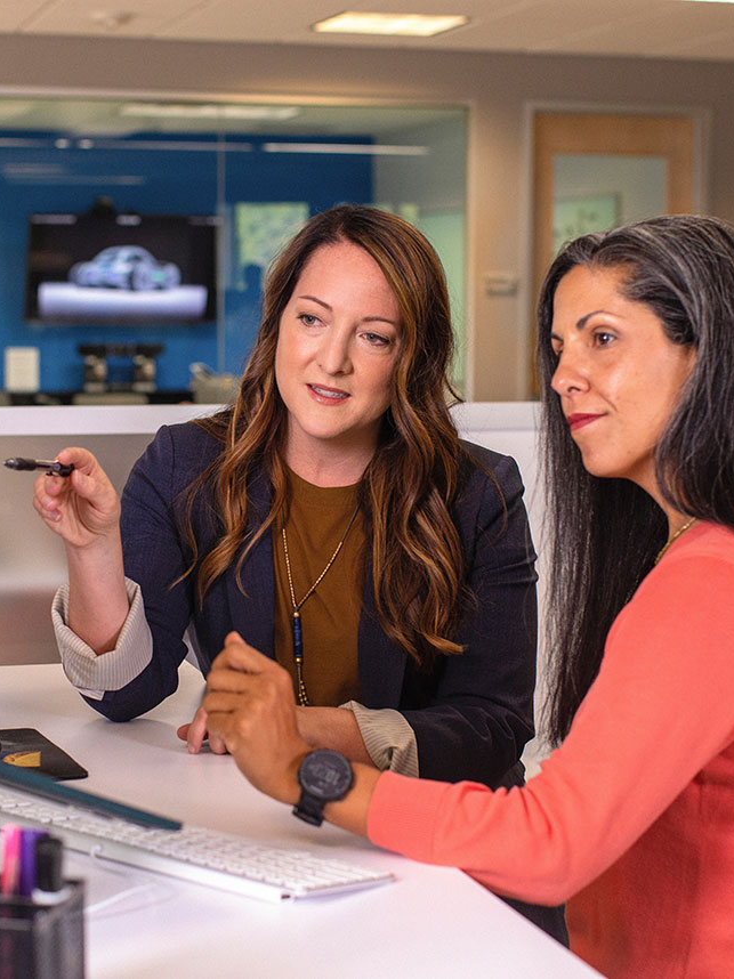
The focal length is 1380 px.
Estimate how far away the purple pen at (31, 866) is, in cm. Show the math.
Opposite edges: (35, 829), (21, 895)
Real size parallel to the image plane ≈ 4.2 cm
Size in pixels = √((35 − 21)² + (895 − 829)²) = 67 px
Depth = focal length × real size ÷ size in pixels = 1380 × 4.2 ÷ 67 = 86.5 cm
